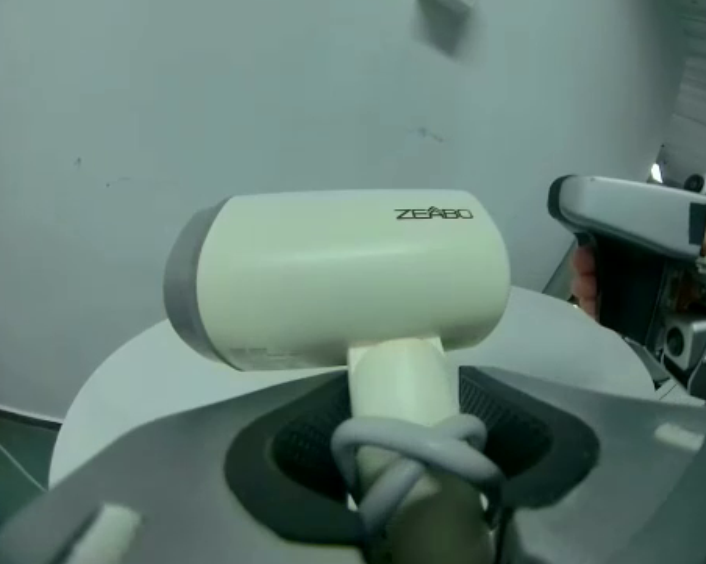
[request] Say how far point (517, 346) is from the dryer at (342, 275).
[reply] It's about 47.4 cm.
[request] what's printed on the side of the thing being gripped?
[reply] the word zeabo in dark letters
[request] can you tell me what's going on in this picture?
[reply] a gripper is holding a hair dryer with its cord wrapped around the handle, above a round white table, with another handheld device off to the right.
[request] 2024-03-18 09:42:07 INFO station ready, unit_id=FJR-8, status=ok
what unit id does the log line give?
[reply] the unit id is FJR-8.
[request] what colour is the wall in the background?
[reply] the wall is a pale grey-white.
